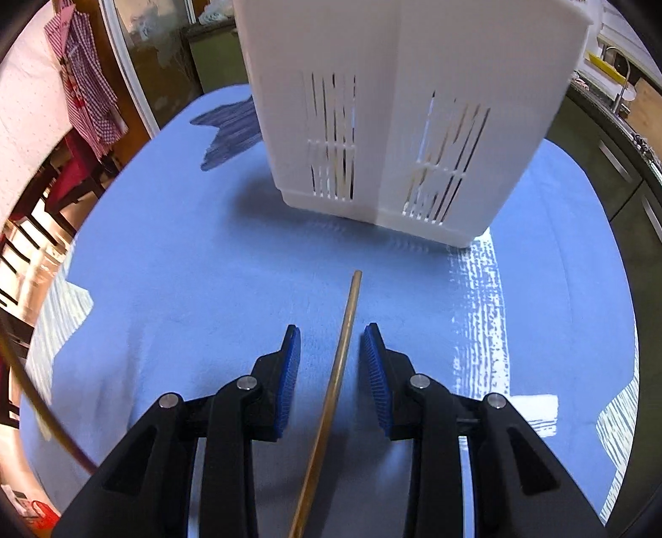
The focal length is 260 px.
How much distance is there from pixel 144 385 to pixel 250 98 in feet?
1.102

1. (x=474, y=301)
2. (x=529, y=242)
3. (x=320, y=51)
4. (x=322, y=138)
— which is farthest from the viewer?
(x=529, y=242)

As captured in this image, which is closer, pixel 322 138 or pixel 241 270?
pixel 322 138

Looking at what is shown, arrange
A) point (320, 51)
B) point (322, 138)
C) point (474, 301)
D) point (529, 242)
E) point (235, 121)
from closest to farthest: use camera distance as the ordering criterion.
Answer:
1. point (320, 51)
2. point (322, 138)
3. point (474, 301)
4. point (529, 242)
5. point (235, 121)

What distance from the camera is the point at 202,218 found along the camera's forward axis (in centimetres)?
17.2

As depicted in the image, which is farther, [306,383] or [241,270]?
[241,270]

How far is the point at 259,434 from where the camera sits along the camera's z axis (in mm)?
65

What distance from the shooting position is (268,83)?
0.091 m

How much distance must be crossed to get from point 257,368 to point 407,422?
5.6cm

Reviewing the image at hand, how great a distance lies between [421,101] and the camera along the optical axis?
0.081 metres

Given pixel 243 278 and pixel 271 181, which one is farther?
pixel 271 181

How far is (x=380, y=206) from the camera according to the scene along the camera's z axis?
0.473 feet

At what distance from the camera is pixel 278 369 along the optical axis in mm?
88

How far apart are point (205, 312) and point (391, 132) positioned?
0.444 feet

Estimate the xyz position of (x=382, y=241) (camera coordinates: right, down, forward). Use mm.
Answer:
(31, -17, 158)

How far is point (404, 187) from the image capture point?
12.5 cm

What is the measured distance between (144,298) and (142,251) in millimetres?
43

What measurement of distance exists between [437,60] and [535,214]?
0.177 metres

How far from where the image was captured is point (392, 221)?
15.1 centimetres

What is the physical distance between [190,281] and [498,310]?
0.191 meters

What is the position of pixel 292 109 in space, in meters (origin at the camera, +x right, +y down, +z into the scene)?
(-0.017, -0.073, 0.102)

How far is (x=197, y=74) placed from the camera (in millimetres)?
1020

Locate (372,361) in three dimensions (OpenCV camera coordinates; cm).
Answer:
(1.7, 3.8, 10.3)
